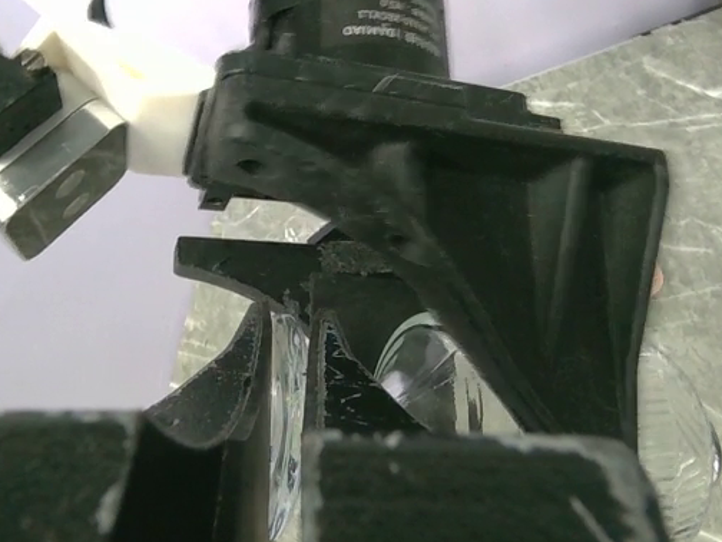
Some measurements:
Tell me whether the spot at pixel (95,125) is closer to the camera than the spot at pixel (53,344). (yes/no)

yes

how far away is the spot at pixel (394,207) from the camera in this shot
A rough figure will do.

11 cm

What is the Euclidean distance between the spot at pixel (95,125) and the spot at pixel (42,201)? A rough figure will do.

2 cm

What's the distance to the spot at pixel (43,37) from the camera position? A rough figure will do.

12 cm

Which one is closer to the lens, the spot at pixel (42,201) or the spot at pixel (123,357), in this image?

the spot at pixel (42,201)

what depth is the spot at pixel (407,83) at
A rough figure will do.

11 cm

